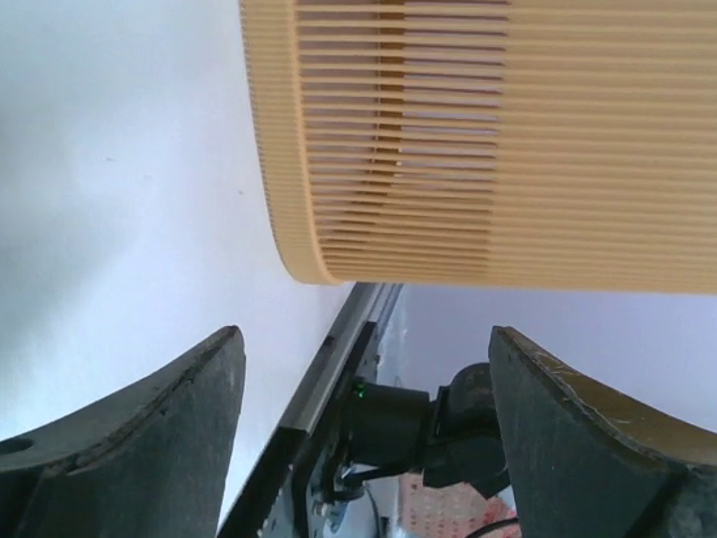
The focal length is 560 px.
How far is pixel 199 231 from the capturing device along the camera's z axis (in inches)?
7.96

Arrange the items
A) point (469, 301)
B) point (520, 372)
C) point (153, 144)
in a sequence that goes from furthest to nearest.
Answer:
point (469, 301), point (153, 144), point (520, 372)

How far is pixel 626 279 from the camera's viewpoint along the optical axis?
264 millimetres

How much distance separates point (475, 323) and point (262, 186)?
531 mm

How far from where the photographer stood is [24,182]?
125 mm

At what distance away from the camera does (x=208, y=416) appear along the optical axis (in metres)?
0.115

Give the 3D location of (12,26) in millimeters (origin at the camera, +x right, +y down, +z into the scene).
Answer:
(-71, -50, 117)

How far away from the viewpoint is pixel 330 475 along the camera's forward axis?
393 mm

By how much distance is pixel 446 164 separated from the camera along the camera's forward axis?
0.243 m

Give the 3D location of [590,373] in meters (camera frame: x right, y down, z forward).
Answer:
(0.301, 0.136, 0.718)

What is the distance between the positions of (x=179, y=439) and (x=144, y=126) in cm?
10.1

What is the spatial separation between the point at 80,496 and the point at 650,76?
22.5 cm

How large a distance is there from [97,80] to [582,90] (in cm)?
17.0

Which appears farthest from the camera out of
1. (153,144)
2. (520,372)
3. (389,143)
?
(389,143)

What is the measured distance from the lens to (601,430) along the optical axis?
79 millimetres

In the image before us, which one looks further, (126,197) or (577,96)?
(577,96)

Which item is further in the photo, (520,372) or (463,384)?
(463,384)

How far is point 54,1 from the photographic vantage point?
0.417ft

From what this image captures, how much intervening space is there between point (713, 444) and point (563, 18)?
0.584 ft

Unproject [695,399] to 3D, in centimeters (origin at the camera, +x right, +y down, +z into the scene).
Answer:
(42.6, 16.5, 69.2)

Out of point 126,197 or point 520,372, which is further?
point 126,197

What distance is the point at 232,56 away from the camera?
0.690 ft
